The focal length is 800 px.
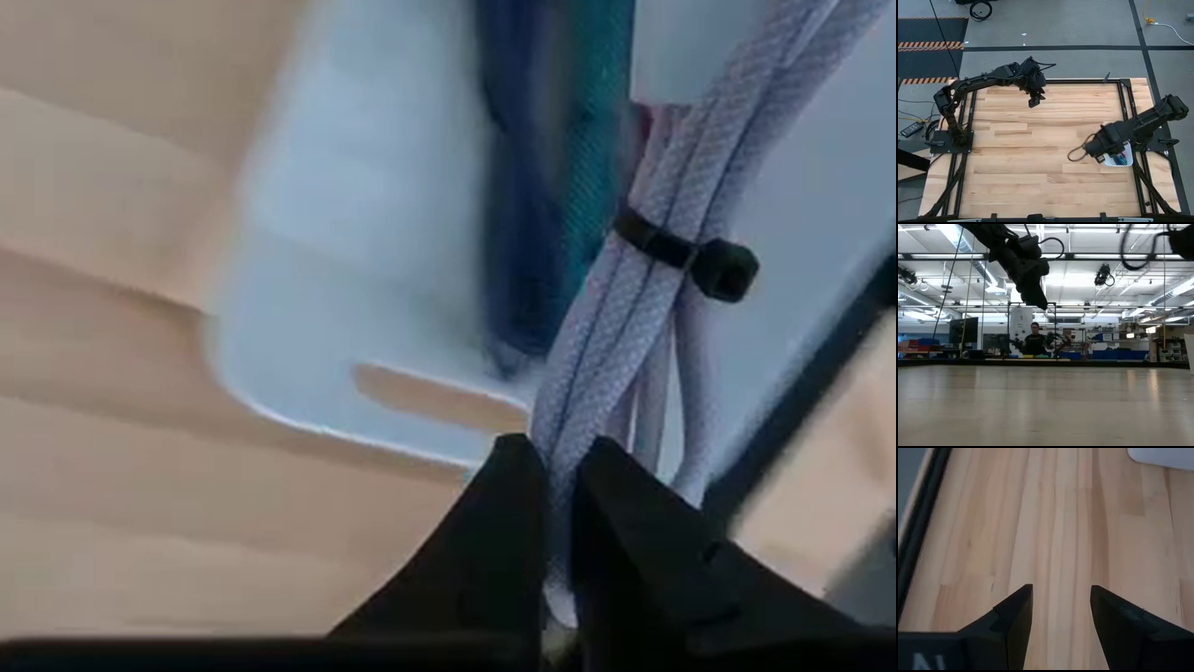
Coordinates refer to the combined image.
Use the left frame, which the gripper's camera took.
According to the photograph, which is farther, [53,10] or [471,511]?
[53,10]

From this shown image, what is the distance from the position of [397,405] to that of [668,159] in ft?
0.627

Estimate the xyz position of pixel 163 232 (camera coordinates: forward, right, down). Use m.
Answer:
(0.227, -0.079, -0.029)

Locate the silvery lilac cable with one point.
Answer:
[685,205]

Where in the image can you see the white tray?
(346, 279)

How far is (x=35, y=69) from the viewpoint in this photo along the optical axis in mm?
198

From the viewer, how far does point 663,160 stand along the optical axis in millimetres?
95

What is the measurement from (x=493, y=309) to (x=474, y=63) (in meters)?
0.075

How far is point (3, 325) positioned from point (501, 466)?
191mm

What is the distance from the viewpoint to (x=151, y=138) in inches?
8.37

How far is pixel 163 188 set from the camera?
0.722 feet

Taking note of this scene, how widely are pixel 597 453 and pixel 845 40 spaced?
0.056m

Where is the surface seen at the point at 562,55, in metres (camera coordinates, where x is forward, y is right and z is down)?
(0.203, 0.030, -0.072)

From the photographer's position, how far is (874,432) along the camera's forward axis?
33.1cm

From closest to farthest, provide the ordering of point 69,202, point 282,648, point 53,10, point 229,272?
point 282,648, point 53,10, point 69,202, point 229,272

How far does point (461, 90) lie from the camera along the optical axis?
0.222m

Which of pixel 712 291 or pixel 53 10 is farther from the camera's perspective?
pixel 53 10

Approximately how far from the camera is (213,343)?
248 mm

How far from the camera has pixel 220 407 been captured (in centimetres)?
26.1
